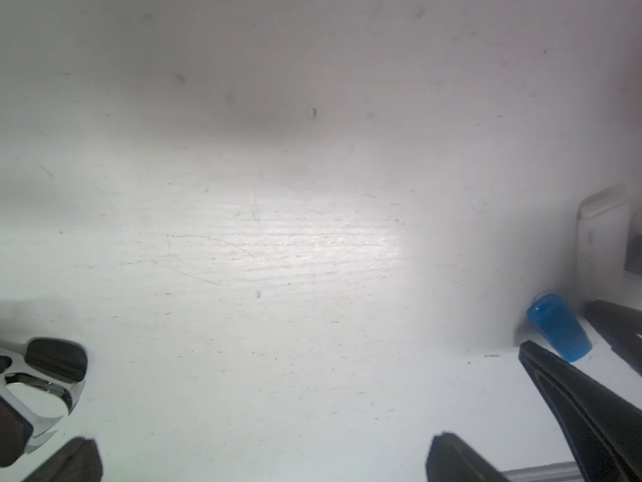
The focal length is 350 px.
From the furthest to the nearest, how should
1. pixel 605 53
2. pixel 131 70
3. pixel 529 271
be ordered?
pixel 529 271 > pixel 605 53 > pixel 131 70

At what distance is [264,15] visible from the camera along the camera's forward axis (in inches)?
4.46

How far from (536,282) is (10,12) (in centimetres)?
24.4

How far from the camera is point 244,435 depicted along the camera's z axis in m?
0.198

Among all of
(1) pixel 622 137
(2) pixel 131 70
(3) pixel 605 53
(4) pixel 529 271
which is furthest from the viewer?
(4) pixel 529 271

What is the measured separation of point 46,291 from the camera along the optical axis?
5.12 inches

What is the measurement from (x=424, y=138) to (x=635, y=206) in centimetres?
12.0

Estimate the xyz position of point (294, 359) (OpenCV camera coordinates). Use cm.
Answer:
(-1.5, 5.9, 18.2)

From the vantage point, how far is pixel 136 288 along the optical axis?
5.54 inches

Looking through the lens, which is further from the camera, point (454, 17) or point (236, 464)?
point (236, 464)

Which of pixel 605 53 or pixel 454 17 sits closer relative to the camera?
pixel 454 17

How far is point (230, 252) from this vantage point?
145 mm

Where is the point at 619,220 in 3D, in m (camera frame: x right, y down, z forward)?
(0.143, -0.009, 0.194)

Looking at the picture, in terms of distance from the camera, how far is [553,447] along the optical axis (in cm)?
28.5

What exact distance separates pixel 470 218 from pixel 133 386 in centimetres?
18.0

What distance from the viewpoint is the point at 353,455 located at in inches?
9.15

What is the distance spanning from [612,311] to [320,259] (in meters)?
0.161

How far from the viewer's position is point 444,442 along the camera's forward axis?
92mm

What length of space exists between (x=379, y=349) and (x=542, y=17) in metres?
0.147

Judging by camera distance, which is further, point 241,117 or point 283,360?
point 283,360

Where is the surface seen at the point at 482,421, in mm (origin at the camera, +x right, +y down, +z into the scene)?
(106, 114, 249)

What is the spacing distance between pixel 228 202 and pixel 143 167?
0.034m

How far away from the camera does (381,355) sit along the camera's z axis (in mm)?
196
